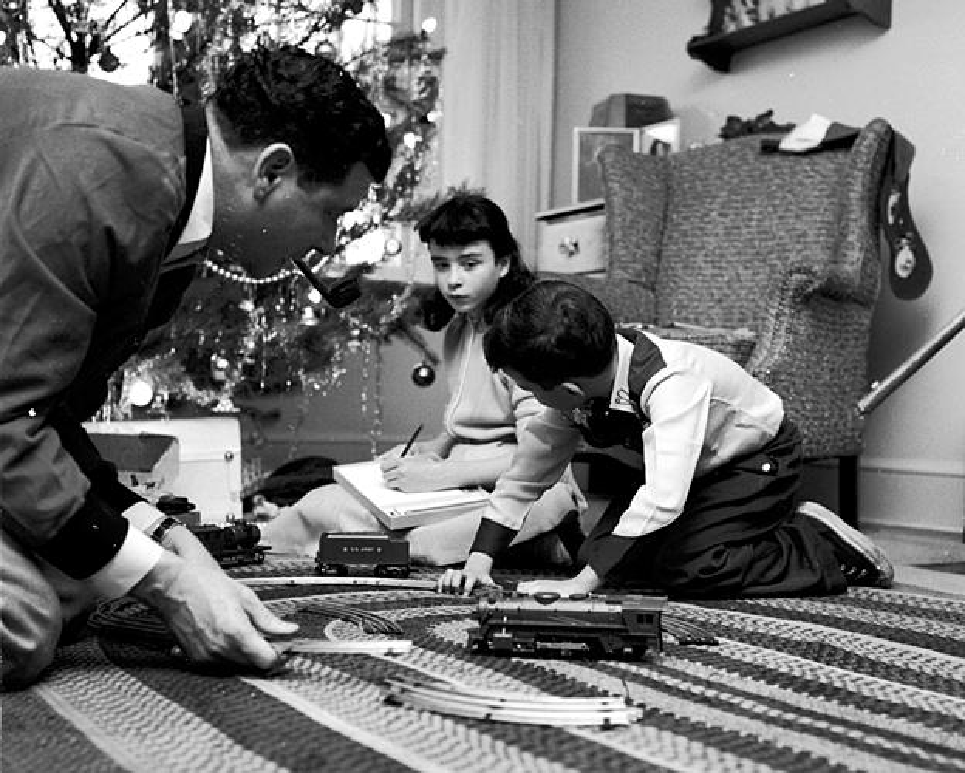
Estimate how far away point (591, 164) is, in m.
3.150
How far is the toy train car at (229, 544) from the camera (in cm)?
162.9
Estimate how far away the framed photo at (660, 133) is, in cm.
299.4
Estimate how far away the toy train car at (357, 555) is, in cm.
150.6
